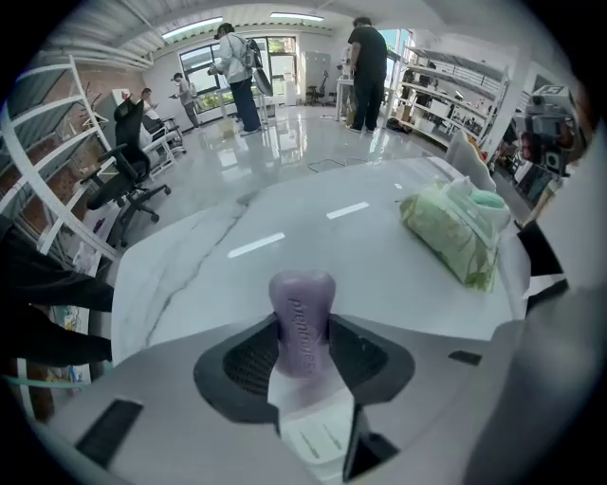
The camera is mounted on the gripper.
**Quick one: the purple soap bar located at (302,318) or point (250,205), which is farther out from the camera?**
Of the two, point (250,205) and the purple soap bar located at (302,318), the farther is point (250,205).

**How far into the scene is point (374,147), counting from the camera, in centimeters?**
The depth of point (374,147) is 140.7 centimeters.

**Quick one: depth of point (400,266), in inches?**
From the viewpoint of this photo, point (400,266) is 6.4 inches away.

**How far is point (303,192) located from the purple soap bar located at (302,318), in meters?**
A straight line from point (303,192) to the purple soap bar located at (302,318) would be 0.207 meters long.

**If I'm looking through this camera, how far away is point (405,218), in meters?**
Point (405,218) sits 0.187 meters from the camera.

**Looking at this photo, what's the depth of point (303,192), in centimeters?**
Point (303,192) appears at a camera distance of 24.0 centimeters.

